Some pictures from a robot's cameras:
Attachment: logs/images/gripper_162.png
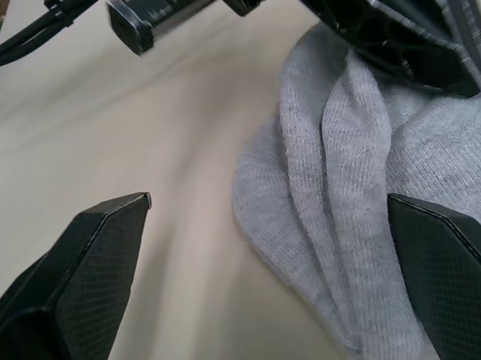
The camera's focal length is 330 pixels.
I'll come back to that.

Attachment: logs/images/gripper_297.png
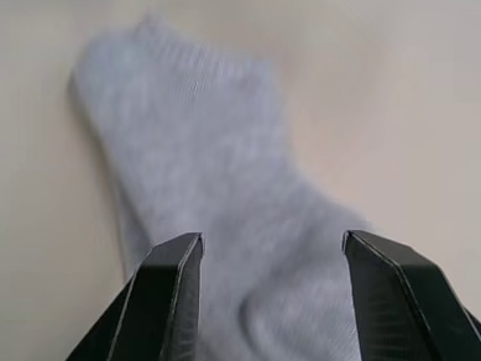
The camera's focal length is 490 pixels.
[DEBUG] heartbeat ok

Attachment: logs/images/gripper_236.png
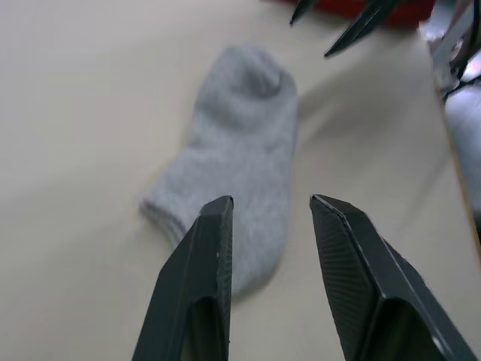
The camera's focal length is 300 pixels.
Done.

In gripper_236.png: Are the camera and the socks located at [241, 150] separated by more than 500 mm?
Nope.
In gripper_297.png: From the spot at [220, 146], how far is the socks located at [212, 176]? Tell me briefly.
They're about 17 mm apart.
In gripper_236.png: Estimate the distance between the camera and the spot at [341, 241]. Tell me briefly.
It's about 72 mm away.
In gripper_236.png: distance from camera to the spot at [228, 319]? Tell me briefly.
It's roughly 68 mm from the lens.
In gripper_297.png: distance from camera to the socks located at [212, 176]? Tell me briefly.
Estimated at 201 mm.
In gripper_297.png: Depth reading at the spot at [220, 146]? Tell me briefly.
Roughly 212 mm.
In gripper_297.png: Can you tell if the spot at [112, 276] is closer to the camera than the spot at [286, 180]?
Yep.
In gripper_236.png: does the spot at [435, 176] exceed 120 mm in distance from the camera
Yep.
